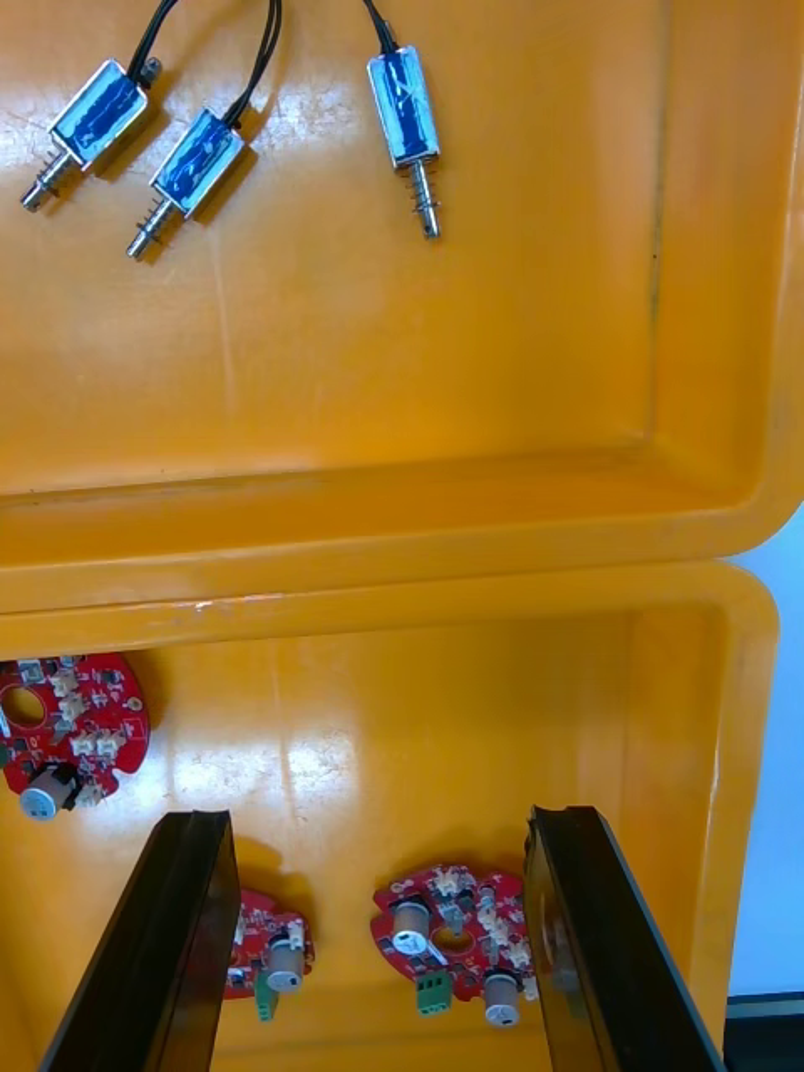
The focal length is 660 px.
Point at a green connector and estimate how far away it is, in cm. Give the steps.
Pixel: (434, 992)
Edge pixels: (433, 974), (433, 1014)
Size in pixels = 1014 − 974 = 40 px
True size ≈ 1.8 cm
Depth = focal length × true size ÷ size in pixels = 660 × 1.8 ÷ 40 = 29.7 cm
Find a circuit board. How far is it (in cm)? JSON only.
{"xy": [99, 716], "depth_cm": 25.1}
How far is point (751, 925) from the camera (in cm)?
31.7
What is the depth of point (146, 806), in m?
0.28
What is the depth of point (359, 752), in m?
0.28
